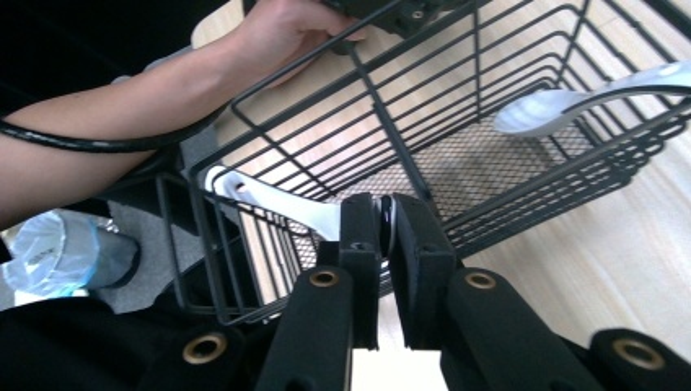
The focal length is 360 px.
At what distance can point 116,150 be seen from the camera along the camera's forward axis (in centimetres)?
29.1

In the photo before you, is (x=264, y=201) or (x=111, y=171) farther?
(x=111, y=171)

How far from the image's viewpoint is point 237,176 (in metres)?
0.197

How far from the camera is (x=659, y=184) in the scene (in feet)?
0.705

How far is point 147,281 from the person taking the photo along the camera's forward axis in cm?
120.7

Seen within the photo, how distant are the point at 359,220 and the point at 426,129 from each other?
0.593 ft

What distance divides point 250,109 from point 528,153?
0.824 feet

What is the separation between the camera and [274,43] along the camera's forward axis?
258 mm

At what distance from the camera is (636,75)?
0.134 m

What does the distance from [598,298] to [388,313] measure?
12.8 cm

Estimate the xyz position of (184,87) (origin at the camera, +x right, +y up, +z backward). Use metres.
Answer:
(-0.130, 0.088, -0.287)

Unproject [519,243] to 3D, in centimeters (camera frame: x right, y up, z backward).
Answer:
(11.4, -3.2, -23.2)

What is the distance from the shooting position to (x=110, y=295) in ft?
4.061

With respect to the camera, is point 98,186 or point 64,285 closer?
point 98,186

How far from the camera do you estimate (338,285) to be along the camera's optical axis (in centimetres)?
6.7

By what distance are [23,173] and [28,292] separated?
3.335 feet

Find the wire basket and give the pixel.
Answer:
[457,105]

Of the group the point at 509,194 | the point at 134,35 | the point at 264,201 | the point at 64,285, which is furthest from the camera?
the point at 134,35
